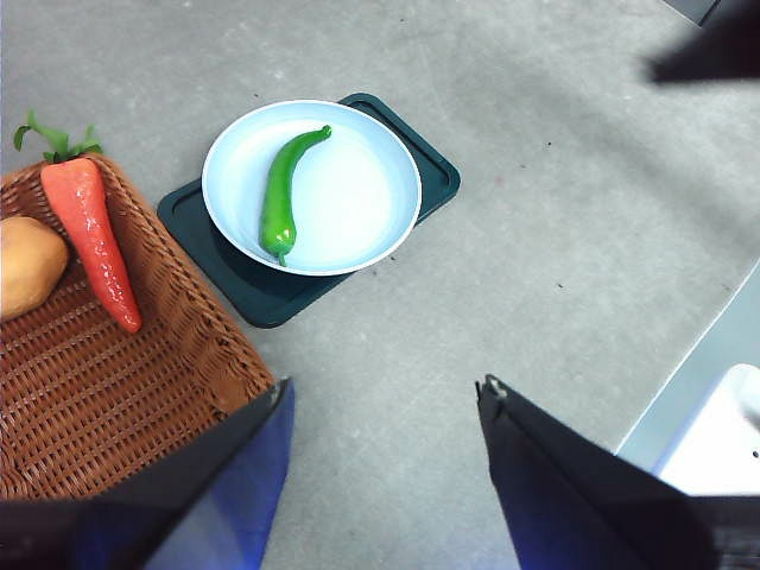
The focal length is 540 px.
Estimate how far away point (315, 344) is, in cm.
45.6
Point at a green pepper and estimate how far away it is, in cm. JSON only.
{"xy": [278, 225], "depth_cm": 45.6}
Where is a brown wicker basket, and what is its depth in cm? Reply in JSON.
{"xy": [101, 398], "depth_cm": 39.6}
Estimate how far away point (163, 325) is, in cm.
43.2
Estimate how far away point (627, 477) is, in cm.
8.3
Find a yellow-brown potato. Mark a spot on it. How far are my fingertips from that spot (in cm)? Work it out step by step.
Where the fingertips would meet: pixel (388, 394), depth ~ 13.3 cm
Yellow-brown potato: pixel (36, 254), depth ~ 39.2 cm
Forward = object depth - fingertip depth = 39.2 - 13.3 = 25.9 cm
Right of the fingertips ~ -25.5 cm
Down from the fingertips ~ -4.9 cm
Straight-line distance = sqrt(forward**2 + right**2 + down**2) = sqrt(25.9**2 + (-25.5)**2 + (-4.9)**2) = 36.7 cm
